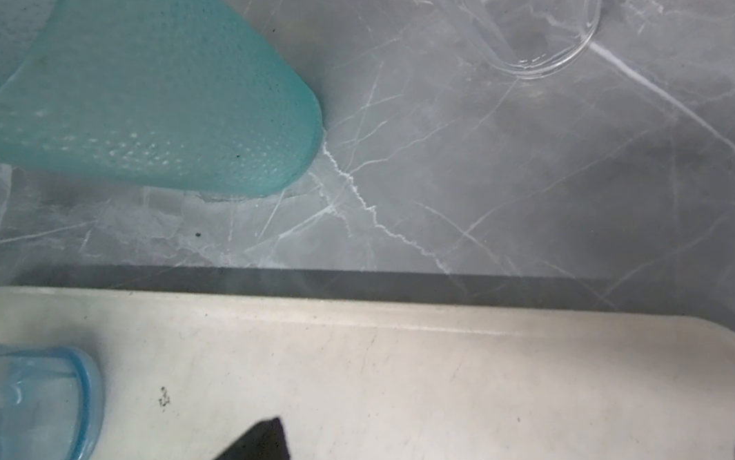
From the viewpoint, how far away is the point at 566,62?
0.178m

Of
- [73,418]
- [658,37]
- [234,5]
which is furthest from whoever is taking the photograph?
[234,5]

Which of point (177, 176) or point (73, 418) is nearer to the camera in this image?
point (177, 176)

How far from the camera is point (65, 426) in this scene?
0.254 m

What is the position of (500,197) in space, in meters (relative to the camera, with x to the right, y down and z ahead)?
(0.055, -0.013, 0.186)

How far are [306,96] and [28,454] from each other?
0.566 ft

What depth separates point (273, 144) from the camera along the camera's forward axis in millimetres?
211

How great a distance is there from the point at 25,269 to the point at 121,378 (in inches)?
3.69

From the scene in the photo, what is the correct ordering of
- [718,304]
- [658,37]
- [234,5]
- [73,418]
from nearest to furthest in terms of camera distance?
[718,304] < [658,37] < [73,418] < [234,5]

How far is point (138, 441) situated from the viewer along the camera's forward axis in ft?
0.833

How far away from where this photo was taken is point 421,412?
0.615ft

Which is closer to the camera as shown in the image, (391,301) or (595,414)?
(595,414)

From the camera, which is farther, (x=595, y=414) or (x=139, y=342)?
(x=139, y=342)

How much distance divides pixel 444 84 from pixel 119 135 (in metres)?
0.118

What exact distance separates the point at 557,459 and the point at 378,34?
0.189 m

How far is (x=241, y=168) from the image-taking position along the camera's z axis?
8.23 inches

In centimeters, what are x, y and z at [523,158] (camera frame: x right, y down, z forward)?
(6.5, -2.8, 18.3)

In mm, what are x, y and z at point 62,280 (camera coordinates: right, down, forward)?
(-147, 21, 300)

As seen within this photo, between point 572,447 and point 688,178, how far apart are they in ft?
0.331

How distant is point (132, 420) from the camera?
0.845ft

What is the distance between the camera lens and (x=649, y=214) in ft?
0.509

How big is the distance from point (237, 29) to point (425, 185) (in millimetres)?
90

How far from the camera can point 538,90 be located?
0.183m
